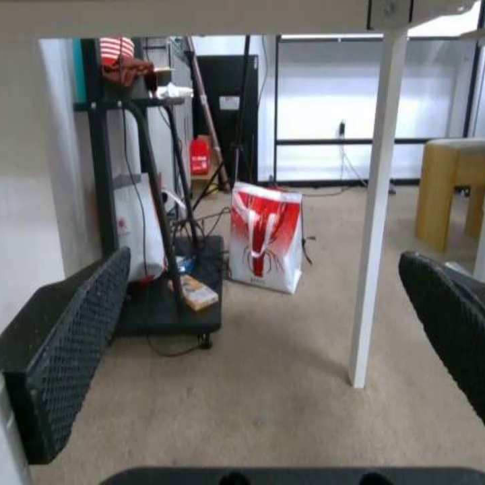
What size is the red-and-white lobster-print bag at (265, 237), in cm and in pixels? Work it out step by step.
Physical span ≈ 28.7 cm
Edge pixels: (230, 236), (301, 239)
Span in the image = sqrt((301 - 230)^2 + (239 - 236)^2) = 71 px
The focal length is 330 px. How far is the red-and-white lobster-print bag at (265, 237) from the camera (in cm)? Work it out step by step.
Distance from the camera = focal length * physical span / span in the image = 330 * 28.7 / 71 = 133.4 cm
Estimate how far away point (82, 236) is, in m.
1.002
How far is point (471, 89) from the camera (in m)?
2.519
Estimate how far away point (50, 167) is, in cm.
83.0
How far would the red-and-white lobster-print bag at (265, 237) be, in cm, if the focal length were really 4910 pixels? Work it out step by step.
Distance from the camera = focal length * physical span / span in the image = 4910 * 28.7 / 71 = 1984.7 cm
